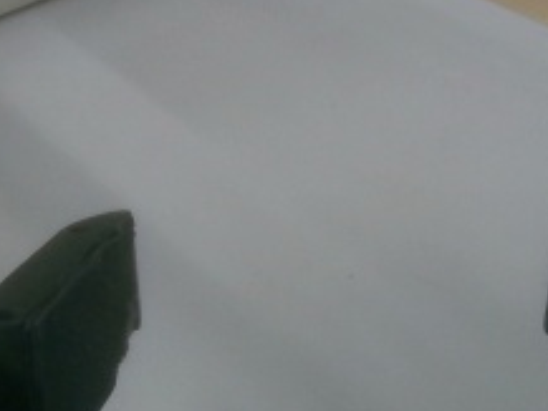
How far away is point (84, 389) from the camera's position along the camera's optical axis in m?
0.077

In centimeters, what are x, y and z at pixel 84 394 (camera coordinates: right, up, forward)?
(-2.6, -2.6, 7.7)

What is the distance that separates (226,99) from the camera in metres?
0.298

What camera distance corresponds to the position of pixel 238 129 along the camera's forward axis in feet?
0.928

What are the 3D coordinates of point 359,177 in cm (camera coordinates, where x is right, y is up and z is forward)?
(4.1, 1.3, 26.1)

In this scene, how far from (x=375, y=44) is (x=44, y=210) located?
0.210 m

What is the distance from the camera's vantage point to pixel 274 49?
0.328 metres

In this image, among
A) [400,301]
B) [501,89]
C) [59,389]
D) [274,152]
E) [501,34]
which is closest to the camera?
[59,389]

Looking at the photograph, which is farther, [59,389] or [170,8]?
[170,8]

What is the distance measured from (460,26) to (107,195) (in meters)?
0.240

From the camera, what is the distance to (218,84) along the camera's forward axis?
1.006 ft

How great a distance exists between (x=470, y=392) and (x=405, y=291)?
4.6 cm

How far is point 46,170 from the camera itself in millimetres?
265

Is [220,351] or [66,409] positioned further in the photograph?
[220,351]

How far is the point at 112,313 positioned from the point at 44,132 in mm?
224

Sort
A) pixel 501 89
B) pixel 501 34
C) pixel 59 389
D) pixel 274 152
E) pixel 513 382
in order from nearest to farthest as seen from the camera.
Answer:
1. pixel 59 389
2. pixel 513 382
3. pixel 274 152
4. pixel 501 89
5. pixel 501 34

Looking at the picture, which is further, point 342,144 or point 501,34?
point 501,34

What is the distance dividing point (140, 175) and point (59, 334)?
0.649 feet

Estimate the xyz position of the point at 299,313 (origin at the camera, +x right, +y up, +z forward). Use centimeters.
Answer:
(1.0, -4.3, 21.5)

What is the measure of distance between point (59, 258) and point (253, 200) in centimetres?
17.4

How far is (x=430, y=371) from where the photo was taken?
0.199 m

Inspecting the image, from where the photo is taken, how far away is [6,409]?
67 mm

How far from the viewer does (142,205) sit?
9.87 inches
